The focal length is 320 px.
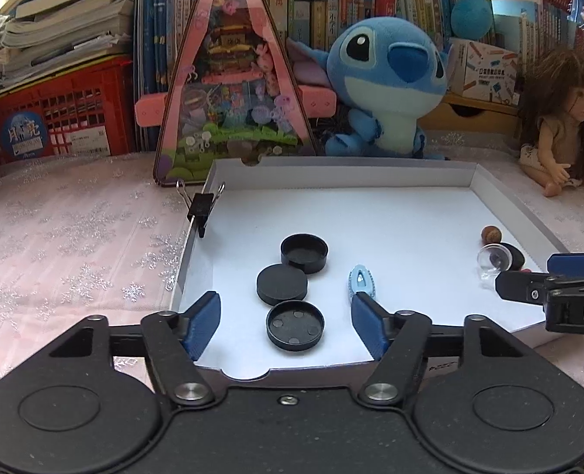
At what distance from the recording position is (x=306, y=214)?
11.30 inches

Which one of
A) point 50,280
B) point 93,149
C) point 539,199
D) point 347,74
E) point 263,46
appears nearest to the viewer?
point 50,280

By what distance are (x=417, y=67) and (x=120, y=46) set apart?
0.35 meters

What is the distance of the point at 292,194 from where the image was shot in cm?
31.5

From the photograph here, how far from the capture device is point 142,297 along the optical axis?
0.20 m

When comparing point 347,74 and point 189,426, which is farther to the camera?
point 347,74

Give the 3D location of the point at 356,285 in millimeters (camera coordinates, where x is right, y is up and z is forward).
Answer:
(41, -31, 203)

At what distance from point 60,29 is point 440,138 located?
1.800 feet

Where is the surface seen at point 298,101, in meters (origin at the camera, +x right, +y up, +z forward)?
(0.007, 0.136, 0.306)

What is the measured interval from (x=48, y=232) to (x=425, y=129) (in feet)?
1.63

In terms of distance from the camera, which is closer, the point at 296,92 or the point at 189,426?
the point at 189,426

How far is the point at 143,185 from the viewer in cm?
32.4

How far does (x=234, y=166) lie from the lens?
0.31 meters

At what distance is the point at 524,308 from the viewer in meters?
0.20

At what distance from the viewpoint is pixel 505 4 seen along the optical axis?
1.292ft

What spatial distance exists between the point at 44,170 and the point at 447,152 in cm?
56.2

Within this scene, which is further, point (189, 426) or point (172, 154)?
point (172, 154)

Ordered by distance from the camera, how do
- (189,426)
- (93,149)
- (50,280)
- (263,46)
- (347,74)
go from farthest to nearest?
(93,149) → (347,74) → (263,46) → (50,280) → (189,426)

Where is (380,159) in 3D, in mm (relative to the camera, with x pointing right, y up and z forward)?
(92, 79, 320)

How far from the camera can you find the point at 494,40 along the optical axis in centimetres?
41.8

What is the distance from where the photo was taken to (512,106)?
0.43 meters

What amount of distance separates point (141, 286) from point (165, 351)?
0.492 feet

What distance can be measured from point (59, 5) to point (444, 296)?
0.52 metres
